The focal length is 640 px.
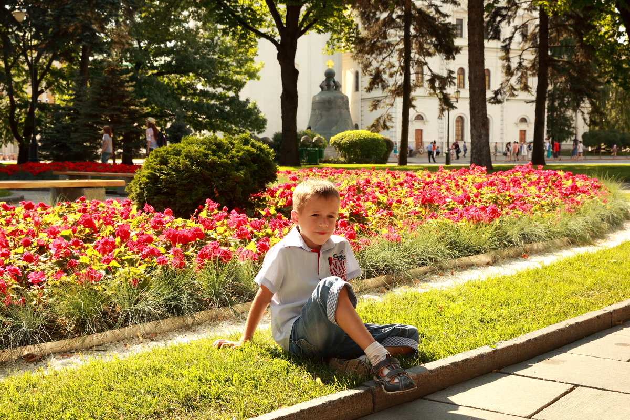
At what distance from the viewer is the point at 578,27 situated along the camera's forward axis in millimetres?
25594

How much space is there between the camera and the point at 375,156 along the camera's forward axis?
35.0 meters

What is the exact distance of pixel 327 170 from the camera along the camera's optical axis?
52.5 ft

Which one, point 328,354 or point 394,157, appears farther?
point 394,157

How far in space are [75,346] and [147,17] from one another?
3266 cm

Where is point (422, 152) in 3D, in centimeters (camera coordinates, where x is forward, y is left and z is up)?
(5816, -976, 522)

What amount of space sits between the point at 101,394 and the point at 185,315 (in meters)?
1.59

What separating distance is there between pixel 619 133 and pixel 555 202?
171ft

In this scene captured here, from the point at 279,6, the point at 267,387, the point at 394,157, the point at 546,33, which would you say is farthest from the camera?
the point at 394,157

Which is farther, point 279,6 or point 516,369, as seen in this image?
point 279,6

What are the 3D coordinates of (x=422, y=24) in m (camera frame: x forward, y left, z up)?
(29.38, -4.93, 8.50)

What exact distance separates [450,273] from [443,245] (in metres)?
0.50

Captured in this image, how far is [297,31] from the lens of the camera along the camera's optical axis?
26.5 metres

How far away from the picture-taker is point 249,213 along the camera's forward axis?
9.07 m

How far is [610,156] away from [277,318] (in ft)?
183

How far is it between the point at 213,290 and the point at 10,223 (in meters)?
3.49

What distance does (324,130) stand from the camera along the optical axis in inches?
1768

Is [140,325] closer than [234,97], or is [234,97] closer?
[140,325]

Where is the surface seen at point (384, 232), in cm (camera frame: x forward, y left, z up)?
(721, -78, -26)

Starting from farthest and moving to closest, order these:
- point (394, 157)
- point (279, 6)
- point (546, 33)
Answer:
point (394, 157)
point (279, 6)
point (546, 33)

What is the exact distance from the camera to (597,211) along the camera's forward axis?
392 inches

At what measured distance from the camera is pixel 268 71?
55094 mm

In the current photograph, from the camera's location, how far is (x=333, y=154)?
127 feet
